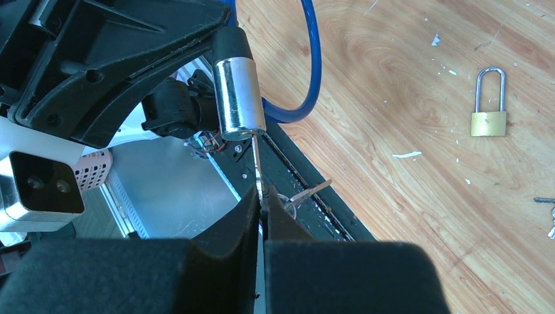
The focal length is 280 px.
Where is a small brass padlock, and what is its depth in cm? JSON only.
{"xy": [488, 125], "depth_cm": 29.3}
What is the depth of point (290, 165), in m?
0.473
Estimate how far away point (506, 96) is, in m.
0.292
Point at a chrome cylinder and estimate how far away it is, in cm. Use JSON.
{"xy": [235, 78], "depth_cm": 14.4}
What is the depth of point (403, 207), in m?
0.363
